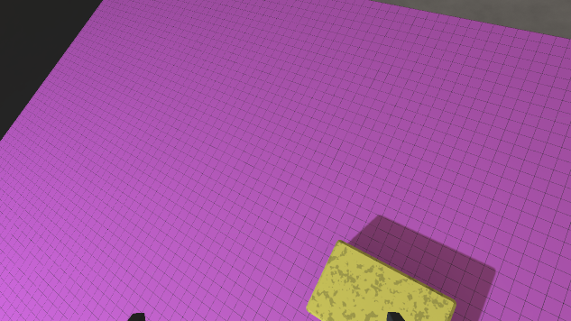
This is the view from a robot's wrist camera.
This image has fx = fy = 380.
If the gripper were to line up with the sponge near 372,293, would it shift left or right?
right
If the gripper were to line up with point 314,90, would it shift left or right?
right
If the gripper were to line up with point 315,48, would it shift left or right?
right
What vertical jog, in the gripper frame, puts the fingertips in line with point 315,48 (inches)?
2.2 up
